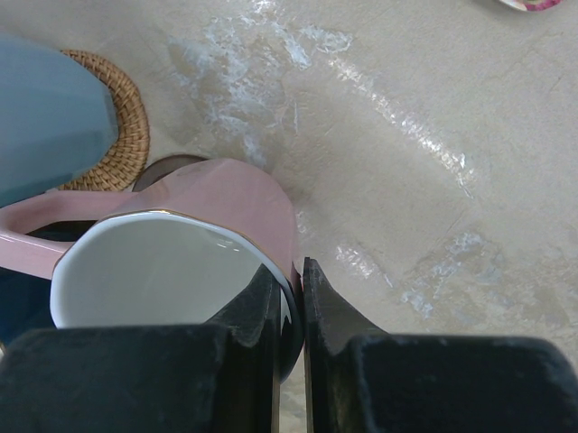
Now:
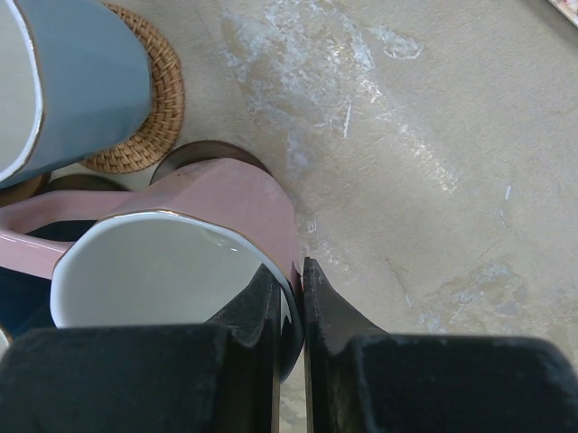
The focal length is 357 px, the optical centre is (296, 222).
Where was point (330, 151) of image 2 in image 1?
[285, 148]
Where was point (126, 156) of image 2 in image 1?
[106, 181]
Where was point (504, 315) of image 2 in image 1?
[487, 283]
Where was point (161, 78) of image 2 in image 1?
[123, 107]
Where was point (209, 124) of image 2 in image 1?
[172, 140]
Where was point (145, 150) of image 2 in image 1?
[121, 172]
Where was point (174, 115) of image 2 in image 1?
[140, 137]
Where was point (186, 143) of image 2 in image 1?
[156, 161]
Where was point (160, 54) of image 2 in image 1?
[119, 85]
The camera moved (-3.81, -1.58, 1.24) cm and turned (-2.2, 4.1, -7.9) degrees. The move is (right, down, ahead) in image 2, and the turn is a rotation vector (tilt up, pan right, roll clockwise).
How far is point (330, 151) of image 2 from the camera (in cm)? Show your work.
Same point in image 1: (285, 148)
Lens distortion: small
With the camera's turn undone = (285, 148) rotated by (2.2, -4.1, 7.9) degrees = (271, 131)
Shift in x = 271 - 330 = -59 px
Pixels from centre = 271 - 296 = -25 px
Depth = (focal length · move right - pixels from centre · move ahead) / shift = (357 · (-3.81) - (-25) · 1.24) / (-59) = (-1360.17 - (-31)) / (-59) = -1329.17 / (-59) = 22.5 cm
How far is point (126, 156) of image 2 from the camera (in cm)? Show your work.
Same point in image 1: (106, 181)
Lens distortion: small
With the camera's turn undone = (106, 181) rotated by (2.2, -4.1, 7.9) degrees = (79, 136)
Shift in x = 79 - 126 = -47 px
Pixels from centre = 79 - 296 = -217 px
Depth = (focal length · move right - pixels from centre · move ahead) / shift = (357 · (-3.81) - (-217) · 1.24) / (-47) = (-1360.17 - (-269.08)) / (-47) = -1091.09 / (-47) = 23.2 cm
